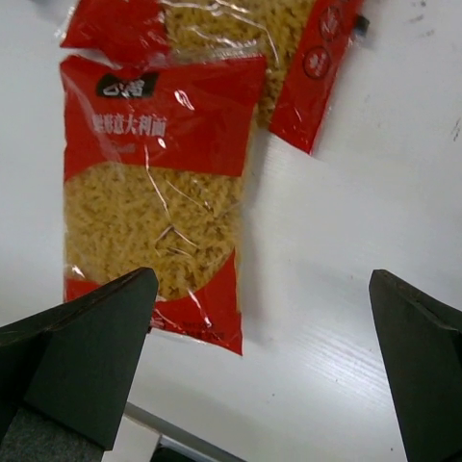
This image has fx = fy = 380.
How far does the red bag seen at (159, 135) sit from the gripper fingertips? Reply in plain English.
About 161 millimeters.
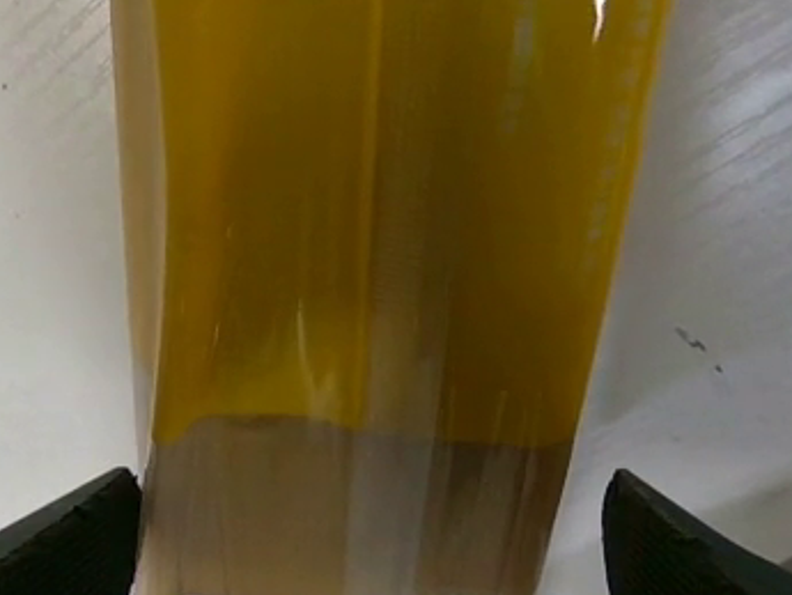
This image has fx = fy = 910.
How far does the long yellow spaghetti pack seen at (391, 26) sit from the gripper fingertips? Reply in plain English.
About 77 millimeters.
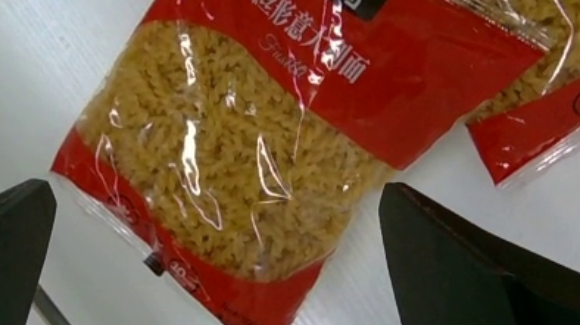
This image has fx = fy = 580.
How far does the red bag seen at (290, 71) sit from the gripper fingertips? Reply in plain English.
About 137 millimeters.
